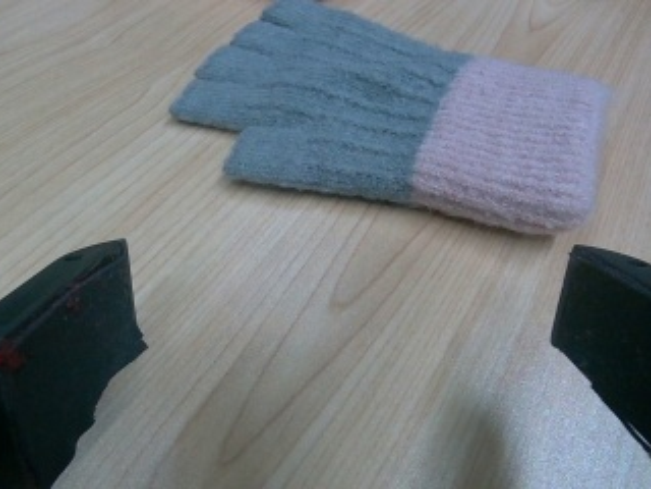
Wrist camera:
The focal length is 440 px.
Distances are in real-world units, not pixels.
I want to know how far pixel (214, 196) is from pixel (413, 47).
Roughly 109 millimeters.
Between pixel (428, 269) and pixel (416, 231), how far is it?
Roughly 15 millimeters.
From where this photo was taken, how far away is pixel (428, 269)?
Roughly 137 millimeters.
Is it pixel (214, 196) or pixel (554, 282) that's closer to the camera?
Pixel (554, 282).
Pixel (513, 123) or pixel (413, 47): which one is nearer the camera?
Pixel (513, 123).
